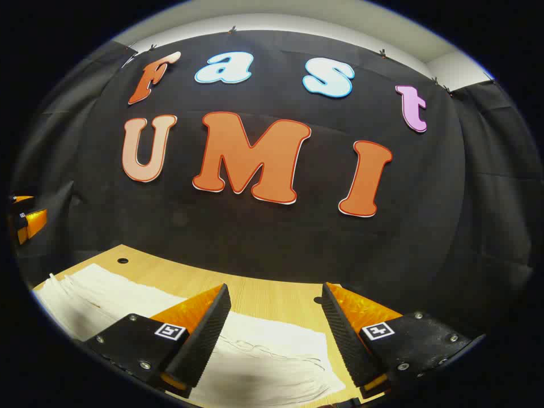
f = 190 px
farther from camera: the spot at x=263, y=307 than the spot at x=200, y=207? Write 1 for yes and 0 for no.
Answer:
0
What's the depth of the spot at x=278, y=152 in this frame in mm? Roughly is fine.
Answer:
Approximately 546 millimetres.
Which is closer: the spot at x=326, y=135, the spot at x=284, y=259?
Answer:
The spot at x=326, y=135.
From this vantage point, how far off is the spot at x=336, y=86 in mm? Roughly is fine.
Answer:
Approximately 486 millimetres.
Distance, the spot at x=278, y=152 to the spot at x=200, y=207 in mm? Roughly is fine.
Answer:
Approximately 337 millimetres.
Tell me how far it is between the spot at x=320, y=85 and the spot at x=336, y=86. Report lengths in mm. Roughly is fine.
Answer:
Approximately 63 millimetres.
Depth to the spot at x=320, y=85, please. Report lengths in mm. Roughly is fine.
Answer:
Approximately 486 millimetres.
